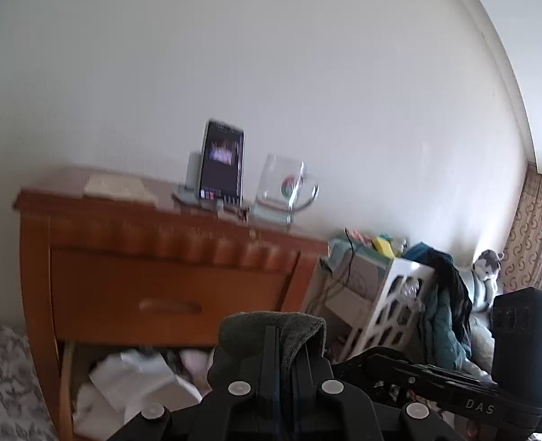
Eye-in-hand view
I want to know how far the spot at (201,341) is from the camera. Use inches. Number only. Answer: 16.4
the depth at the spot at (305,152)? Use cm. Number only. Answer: 85.1
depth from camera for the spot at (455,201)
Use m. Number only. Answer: 1.421
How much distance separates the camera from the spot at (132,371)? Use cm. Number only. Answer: 31.3
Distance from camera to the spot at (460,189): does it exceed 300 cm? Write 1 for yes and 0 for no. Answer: 0
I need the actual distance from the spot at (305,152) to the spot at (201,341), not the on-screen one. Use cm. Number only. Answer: 64.2
